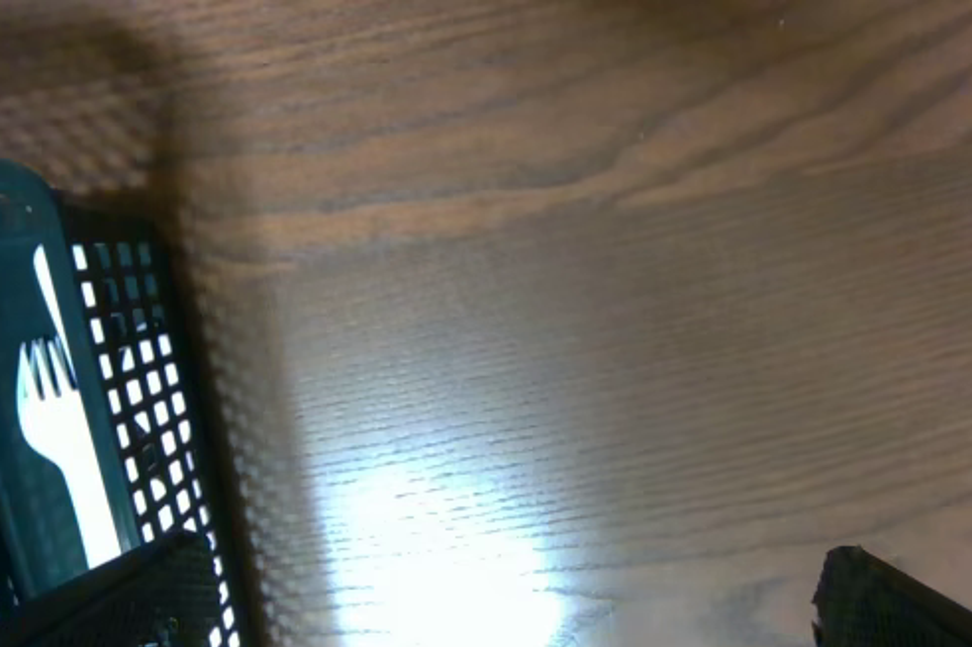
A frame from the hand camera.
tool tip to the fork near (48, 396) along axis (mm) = 166
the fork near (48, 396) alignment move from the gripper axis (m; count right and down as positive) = (-0.198, 0.058)
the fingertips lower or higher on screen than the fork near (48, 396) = lower
